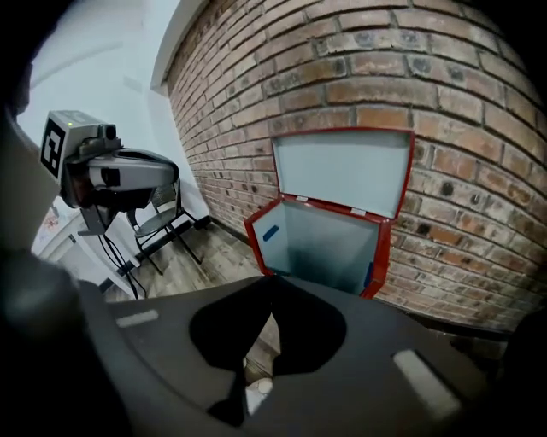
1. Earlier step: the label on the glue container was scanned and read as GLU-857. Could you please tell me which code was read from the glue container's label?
The code read from the label was GLU-857.
2. How far from the camera would you say the point at x=216, y=263 is?
88.5 centimeters.
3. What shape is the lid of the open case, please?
Roughly rectangular
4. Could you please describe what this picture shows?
A wide-angle view from a gripper shows an open red case with a pale interior in front of a brick wall, with a dark chair and another device bearing a black-and-white marker to the left.
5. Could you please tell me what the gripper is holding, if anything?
Nothing that can be seen
